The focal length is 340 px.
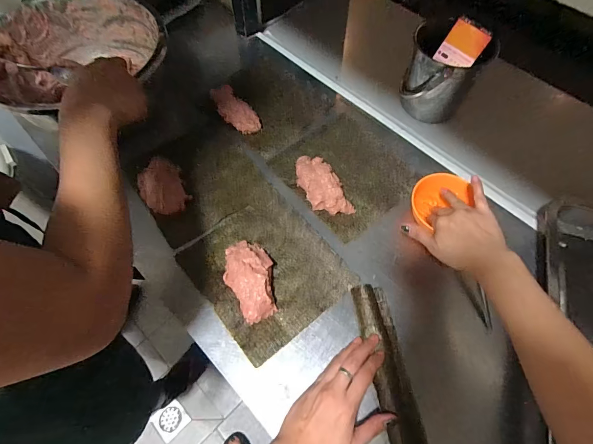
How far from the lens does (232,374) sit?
0.432 metres

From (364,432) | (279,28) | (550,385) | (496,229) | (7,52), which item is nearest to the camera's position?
(550,385)

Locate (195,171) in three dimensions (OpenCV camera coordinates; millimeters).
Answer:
(-171, -86, 579)

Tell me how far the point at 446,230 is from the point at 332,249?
16.2 centimetres

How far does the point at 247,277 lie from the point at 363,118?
38.2 cm

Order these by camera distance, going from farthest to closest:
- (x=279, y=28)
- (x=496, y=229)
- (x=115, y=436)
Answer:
1. (x=279, y=28)
2. (x=115, y=436)
3. (x=496, y=229)

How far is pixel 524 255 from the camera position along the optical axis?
53.2cm

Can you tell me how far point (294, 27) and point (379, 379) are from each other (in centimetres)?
79.1

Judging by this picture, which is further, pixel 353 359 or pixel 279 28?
pixel 279 28

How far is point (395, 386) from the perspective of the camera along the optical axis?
0.416m

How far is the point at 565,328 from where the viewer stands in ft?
1.006

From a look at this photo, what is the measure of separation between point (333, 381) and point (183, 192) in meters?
0.361

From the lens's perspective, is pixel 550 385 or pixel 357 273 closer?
pixel 550 385

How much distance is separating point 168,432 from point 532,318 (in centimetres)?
117.9

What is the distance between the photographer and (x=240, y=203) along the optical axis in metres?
0.556

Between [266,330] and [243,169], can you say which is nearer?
[266,330]

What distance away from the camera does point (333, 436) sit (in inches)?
14.56

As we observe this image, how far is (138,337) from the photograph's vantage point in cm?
116.8

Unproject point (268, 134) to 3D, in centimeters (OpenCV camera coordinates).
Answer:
(-5.0, -15.9, 61.8)

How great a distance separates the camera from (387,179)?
581 millimetres

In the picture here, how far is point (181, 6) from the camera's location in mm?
786

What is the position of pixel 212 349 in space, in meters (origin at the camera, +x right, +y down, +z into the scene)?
(-0.111, 0.167, 0.446)

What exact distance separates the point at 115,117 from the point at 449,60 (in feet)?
1.827
